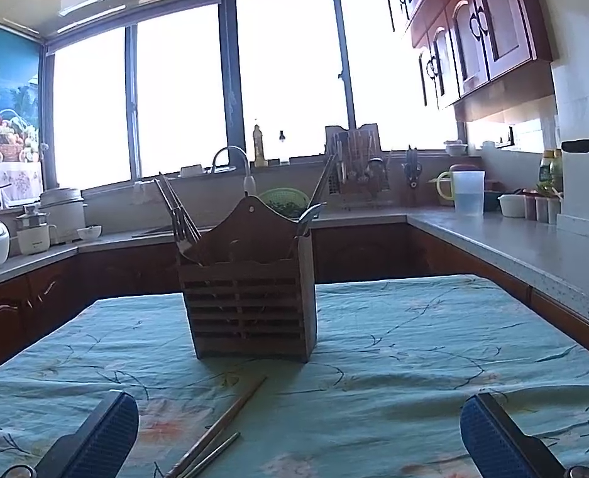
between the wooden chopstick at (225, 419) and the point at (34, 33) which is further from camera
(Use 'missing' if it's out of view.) The point at (34, 33) is further away.
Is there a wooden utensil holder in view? Yes
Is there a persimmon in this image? No
